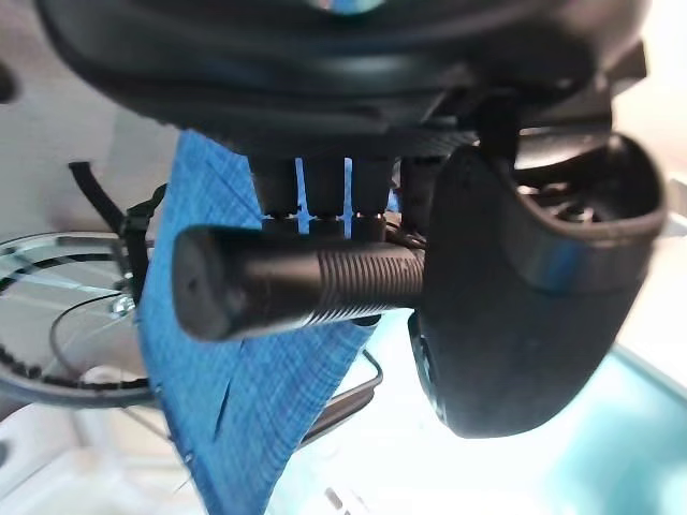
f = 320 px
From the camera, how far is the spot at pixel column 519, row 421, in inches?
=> 2.8 in.
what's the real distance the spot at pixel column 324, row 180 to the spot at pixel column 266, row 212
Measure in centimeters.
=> 2.6 cm.
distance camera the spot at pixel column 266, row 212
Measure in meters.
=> 0.122 m.
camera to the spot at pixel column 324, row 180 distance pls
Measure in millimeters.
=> 115 mm.
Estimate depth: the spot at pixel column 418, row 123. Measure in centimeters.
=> 6.1 cm.
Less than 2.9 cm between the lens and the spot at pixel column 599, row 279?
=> No.
